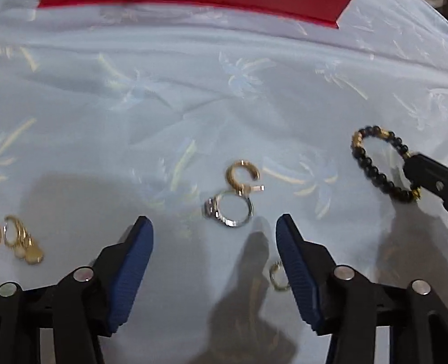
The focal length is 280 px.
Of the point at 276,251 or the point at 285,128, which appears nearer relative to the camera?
the point at 276,251

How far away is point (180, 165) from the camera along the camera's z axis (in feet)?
0.477

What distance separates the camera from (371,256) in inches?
5.73

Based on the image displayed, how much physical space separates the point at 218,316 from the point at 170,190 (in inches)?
2.63

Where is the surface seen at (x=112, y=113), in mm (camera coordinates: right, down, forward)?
(-65, -39, 148)

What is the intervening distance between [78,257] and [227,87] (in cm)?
13.8

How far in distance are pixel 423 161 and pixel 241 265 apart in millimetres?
133

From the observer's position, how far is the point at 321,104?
19.2 cm

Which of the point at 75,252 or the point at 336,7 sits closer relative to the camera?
the point at 75,252

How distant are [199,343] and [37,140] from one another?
0.137 metres

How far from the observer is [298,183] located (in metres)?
0.157

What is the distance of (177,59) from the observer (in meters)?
0.177

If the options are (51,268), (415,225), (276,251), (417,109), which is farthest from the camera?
(417,109)

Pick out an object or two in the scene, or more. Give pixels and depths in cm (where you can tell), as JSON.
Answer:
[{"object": "gold hoop", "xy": [241, 173]}, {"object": "silver ring", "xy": [230, 209]}, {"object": "pale blue sheet", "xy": [123, 90], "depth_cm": 15.6}, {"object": "small gold ring", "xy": [276, 276]}]

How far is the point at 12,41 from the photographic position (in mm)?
149

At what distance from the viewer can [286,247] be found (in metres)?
0.109

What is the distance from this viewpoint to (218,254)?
0.130 metres

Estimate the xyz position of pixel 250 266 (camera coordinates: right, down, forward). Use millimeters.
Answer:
(13, 41, 130)
